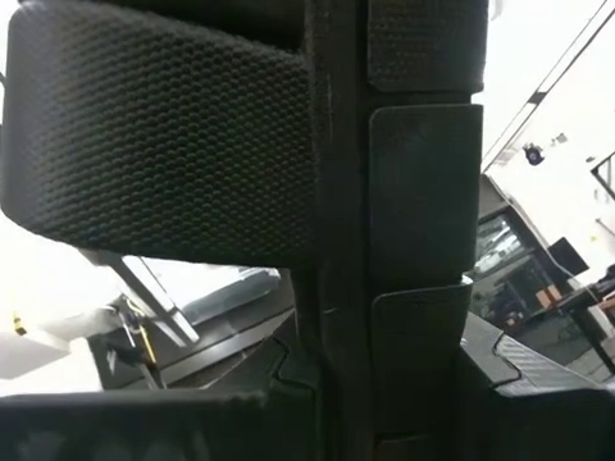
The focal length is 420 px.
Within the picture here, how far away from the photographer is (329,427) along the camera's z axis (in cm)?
6.8

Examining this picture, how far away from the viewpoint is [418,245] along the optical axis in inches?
2.43

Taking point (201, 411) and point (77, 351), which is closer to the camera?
point (201, 411)

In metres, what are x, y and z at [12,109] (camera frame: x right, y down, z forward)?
(-0.036, -0.015, 0.054)

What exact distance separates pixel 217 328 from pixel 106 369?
11.412ft

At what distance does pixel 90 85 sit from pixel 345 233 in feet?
0.123

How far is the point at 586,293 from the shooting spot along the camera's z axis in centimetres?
360.9

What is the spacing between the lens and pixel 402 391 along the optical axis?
6.7 cm

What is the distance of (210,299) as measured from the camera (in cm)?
465.1

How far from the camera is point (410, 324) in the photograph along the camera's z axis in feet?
0.212

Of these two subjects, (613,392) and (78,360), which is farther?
(78,360)

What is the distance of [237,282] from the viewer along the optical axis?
15.037ft

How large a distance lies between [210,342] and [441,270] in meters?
5.398

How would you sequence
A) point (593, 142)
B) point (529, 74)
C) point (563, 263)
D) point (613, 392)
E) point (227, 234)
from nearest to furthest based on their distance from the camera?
point (613, 392), point (227, 234), point (529, 74), point (563, 263), point (593, 142)

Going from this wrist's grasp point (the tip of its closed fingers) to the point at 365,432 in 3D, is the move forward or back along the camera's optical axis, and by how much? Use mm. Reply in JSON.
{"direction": "back", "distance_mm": 40}

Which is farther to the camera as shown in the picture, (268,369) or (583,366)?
(583,366)

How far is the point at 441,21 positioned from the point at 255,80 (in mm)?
27

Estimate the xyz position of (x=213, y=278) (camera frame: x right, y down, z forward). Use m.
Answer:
(-0.919, 0.472, 4.203)

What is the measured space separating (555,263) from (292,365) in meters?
4.549

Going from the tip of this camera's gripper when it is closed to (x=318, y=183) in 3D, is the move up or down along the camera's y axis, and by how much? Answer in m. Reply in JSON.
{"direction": "up", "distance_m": 0.024}

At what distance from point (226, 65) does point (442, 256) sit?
4.1cm

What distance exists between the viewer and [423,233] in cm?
6.1

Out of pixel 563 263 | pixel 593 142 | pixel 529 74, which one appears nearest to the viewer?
pixel 529 74

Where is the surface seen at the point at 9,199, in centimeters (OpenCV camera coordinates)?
(-3.8, -0.4, 5.6)

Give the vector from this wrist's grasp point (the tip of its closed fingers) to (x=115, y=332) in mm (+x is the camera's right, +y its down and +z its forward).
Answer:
(-2264, 1181, 4990)

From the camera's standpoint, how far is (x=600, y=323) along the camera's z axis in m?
3.833

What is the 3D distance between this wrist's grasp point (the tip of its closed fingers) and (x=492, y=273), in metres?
5.561
